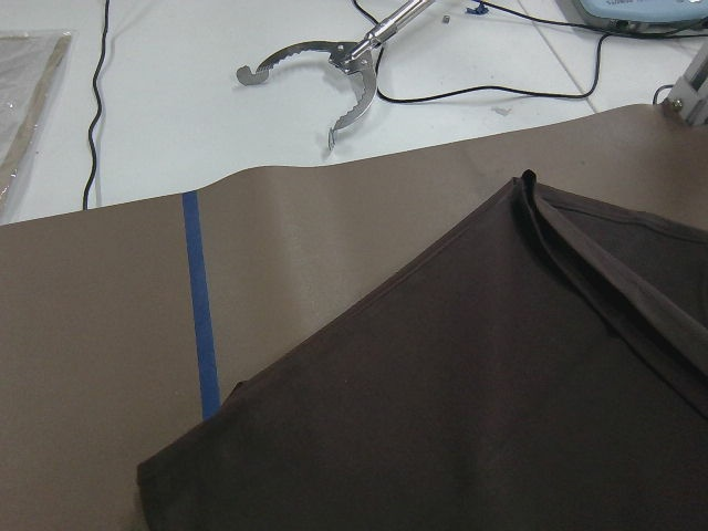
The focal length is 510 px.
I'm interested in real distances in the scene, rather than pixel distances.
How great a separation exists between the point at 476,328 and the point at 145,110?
0.43 m

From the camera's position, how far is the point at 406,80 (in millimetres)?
574

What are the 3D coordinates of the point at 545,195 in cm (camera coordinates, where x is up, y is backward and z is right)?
(5.1, -35.8, 13.3)

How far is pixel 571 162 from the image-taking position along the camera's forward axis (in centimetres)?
37.2

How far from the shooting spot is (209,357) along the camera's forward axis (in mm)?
296

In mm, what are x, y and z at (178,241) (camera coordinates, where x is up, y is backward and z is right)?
(18, -336, -115)

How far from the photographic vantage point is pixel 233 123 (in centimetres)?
53.7

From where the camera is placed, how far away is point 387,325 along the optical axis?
0.30m

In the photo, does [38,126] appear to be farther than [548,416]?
Yes

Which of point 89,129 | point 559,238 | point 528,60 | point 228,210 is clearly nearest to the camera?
point 559,238

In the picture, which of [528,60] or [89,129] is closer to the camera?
[89,129]

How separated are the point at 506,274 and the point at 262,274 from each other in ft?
0.50

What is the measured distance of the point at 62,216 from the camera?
0.34m

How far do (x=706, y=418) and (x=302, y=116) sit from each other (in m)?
0.43

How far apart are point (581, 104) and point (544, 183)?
252mm

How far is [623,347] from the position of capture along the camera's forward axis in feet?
0.98

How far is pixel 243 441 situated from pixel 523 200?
0.23 m

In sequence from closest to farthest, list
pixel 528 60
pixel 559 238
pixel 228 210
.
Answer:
pixel 559 238
pixel 228 210
pixel 528 60

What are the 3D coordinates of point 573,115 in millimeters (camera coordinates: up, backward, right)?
(163, -548, 234)

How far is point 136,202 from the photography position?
0.35 meters

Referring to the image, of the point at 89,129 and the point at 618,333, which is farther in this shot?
the point at 89,129

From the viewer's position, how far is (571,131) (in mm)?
387

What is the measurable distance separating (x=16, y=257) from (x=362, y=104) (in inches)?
13.40
